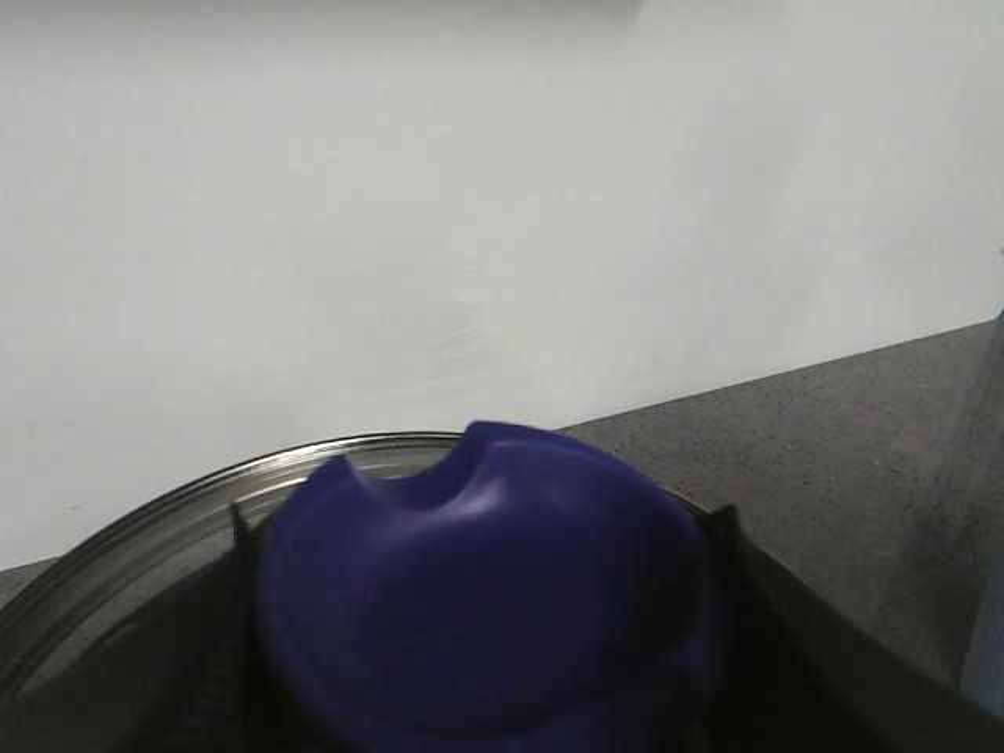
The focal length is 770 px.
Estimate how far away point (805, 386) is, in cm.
53.1
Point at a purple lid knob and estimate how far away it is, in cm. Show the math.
Position in the image: (507, 600)
Edges: (258, 587), (709, 587)
Apparent span = 709 − 258 = 451 px
Real span ≈ 5.5 cm
Distance = focal length × real span / apparent span = 770 × 5.5 / 451 = 9.4 cm
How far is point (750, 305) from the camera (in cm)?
49.7
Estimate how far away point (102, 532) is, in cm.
16.6
